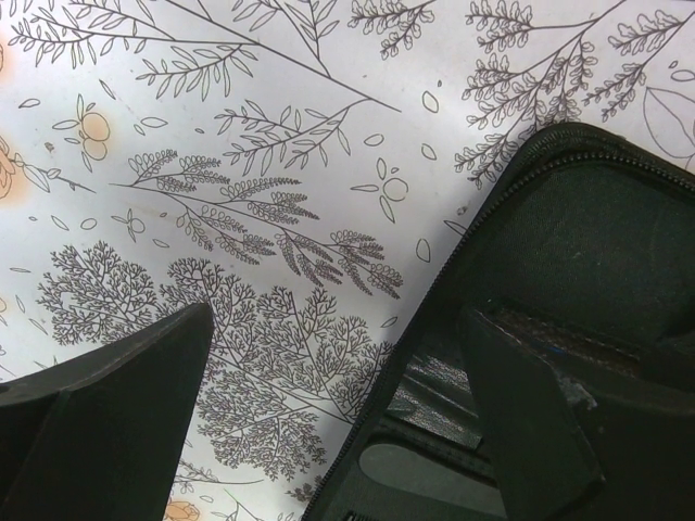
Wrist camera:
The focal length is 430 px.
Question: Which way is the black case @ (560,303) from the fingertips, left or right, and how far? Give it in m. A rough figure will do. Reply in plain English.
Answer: The left/right displacement of the black case @ (560,303) relative to the tool tip is 0.08 m to the right.

